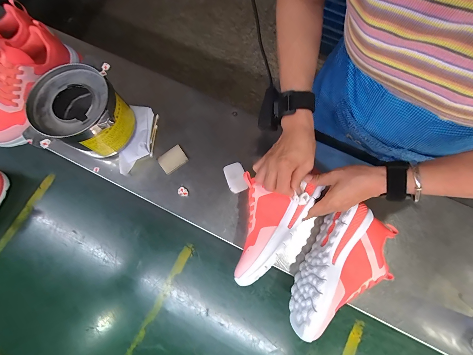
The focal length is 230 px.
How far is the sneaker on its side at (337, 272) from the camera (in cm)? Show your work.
Endpoints: (289, 317), (397, 230)
Actual size ~ 23.1 cm
Size in pixels = sqrt((397 - 289)**2 + (317 - 230)**2) = 139 px
Depth = focal length * actual size / size in pixels = 230 * 23.1 / 139 = 38.2 cm
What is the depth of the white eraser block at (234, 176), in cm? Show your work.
Endpoints: (231, 163), (240, 192)
Actual size ~ 6.1 cm
Size in pixels = sqrt((240 - 231)**2 + (192 - 163)**2) = 30 px
Depth = focal length * actual size / size in pixels = 230 * 6.1 / 30 = 46.8 cm
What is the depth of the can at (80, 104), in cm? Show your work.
Endpoints: (26, 113), (134, 113)
Actual size ~ 20.8 cm
Size in pixels = 134 - 26 = 108 px
Depth = focal length * actual size / size in pixels = 230 * 20.8 / 108 = 44.3 cm
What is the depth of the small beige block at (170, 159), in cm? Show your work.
Endpoints: (161, 167), (183, 151)
Actual size ~ 5.7 cm
Size in pixels = sqrt((183 - 161)**2 + (167 - 151)**2) = 27 px
Depth = focal length * actual size / size in pixels = 230 * 5.7 / 27 = 48.6 cm
